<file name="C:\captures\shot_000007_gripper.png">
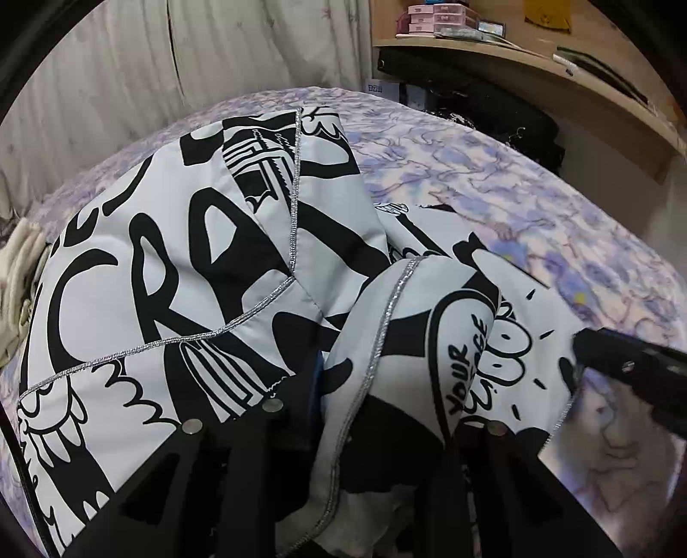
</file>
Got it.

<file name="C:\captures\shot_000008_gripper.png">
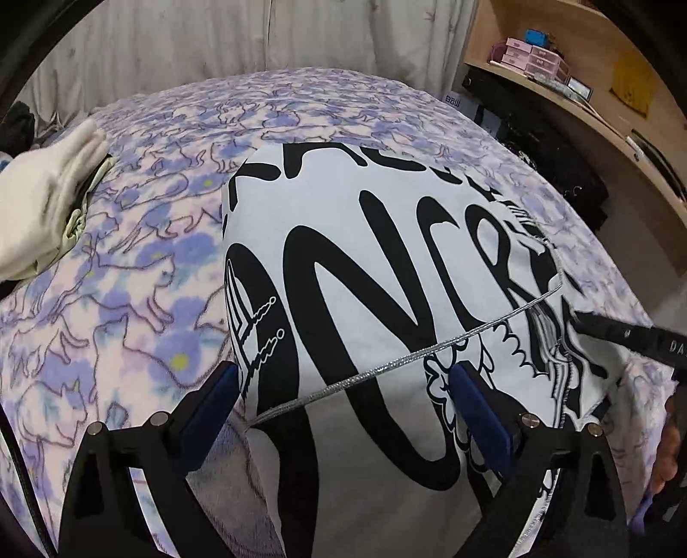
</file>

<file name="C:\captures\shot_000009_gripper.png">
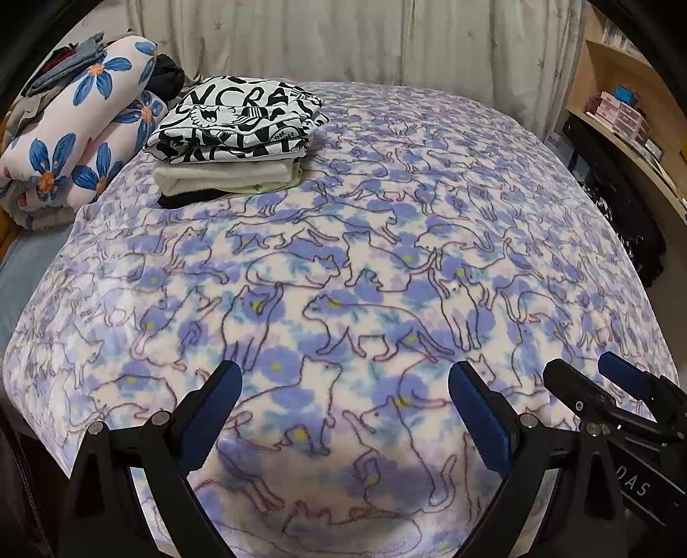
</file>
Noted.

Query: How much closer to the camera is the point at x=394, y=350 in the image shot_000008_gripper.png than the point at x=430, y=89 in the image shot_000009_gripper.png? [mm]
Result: 838 mm
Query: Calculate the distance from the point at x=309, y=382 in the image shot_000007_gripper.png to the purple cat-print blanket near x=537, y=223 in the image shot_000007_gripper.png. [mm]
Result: 289 mm
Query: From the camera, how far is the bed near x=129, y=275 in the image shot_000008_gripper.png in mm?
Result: 182 mm
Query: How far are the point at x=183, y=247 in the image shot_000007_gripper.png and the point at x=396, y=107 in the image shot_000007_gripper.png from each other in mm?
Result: 638 mm
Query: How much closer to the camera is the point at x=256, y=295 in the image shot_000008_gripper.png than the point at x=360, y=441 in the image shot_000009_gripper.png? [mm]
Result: 91 mm
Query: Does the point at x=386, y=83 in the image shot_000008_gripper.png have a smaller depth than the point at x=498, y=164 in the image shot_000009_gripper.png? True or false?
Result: false
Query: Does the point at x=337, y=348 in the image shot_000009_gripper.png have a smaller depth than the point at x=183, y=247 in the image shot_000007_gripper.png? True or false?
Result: false
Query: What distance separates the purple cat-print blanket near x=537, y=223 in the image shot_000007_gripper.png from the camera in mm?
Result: 228 mm
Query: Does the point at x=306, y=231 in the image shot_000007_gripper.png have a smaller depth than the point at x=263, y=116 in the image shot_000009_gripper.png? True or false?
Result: true
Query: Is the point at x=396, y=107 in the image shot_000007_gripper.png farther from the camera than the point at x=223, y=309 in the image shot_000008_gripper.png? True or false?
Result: true
